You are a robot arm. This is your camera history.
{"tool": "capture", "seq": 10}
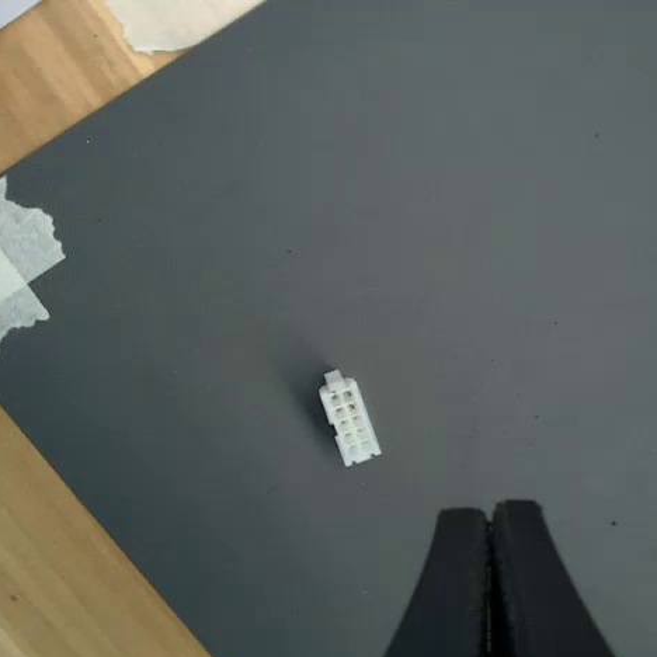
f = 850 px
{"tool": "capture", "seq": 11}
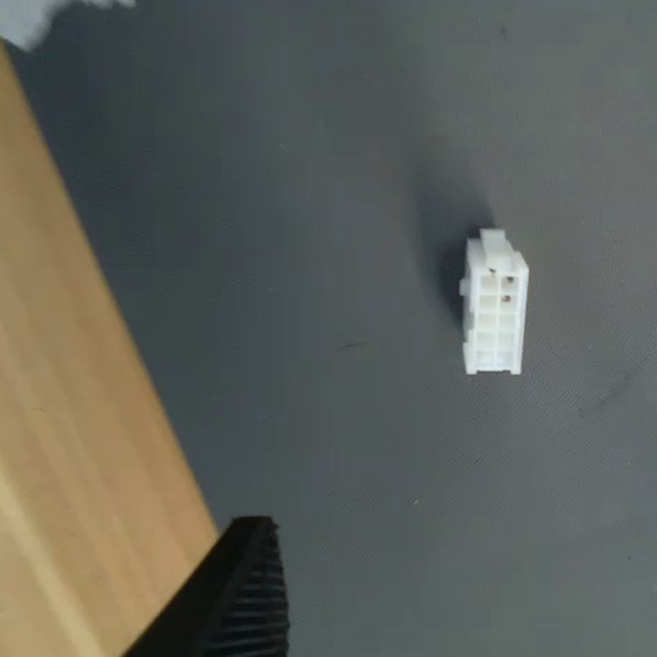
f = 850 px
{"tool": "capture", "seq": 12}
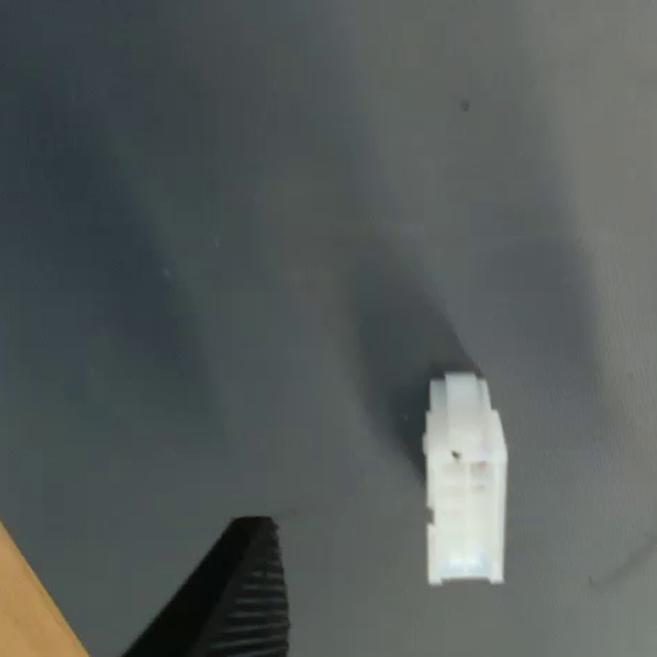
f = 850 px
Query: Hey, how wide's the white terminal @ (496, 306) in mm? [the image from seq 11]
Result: 13
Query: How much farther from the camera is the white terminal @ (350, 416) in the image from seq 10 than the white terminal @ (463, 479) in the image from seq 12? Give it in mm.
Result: 137
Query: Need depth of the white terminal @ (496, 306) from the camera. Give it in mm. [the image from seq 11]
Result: 179
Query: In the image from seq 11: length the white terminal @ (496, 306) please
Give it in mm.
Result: 32
